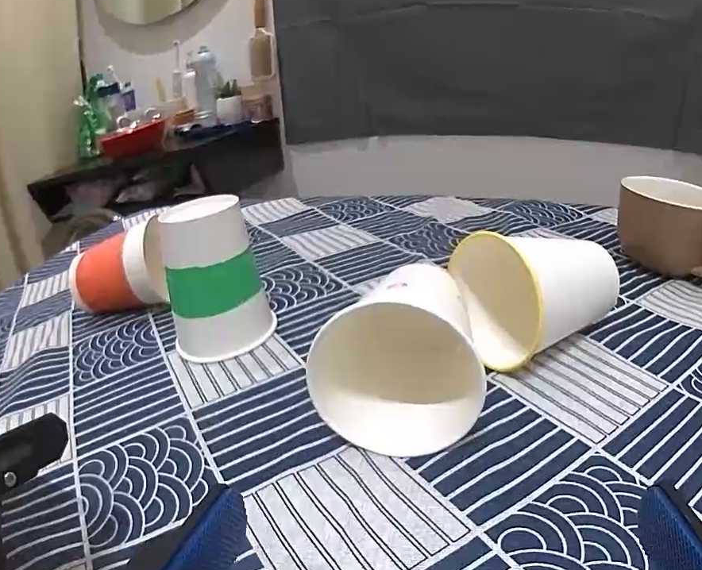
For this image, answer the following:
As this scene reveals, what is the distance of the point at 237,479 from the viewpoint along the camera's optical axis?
0.21 m

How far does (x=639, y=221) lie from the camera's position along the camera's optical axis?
34.1 centimetres

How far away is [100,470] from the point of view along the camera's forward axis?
22.0 centimetres

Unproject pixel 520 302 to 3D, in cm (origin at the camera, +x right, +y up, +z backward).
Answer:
(8.9, -0.8, -24.7)

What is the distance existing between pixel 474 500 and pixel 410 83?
3.344 ft

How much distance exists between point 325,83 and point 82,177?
0.64 m

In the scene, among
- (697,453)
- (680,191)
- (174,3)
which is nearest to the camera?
(697,453)

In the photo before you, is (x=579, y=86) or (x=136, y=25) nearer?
(x=579, y=86)

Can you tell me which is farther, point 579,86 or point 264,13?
point 264,13

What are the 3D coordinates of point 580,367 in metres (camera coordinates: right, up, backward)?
(0.129, -0.045, -0.253)

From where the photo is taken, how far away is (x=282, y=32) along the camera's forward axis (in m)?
1.09

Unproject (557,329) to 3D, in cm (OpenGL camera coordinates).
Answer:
(10.7, -2.2, -23.8)

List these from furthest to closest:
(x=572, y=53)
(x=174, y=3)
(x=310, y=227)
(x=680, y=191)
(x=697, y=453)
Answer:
1. (x=174, y=3)
2. (x=572, y=53)
3. (x=310, y=227)
4. (x=680, y=191)
5. (x=697, y=453)

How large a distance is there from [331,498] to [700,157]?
1091mm

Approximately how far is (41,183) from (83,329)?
1022 mm

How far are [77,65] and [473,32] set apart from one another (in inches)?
44.59

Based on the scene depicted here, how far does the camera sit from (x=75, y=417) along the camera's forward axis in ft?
0.86

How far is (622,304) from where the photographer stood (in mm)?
311

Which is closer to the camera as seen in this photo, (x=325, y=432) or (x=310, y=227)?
(x=325, y=432)

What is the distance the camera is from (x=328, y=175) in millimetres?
1202

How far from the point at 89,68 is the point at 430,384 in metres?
1.55

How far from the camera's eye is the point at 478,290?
0.899 feet

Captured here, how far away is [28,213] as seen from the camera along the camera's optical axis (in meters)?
1.11
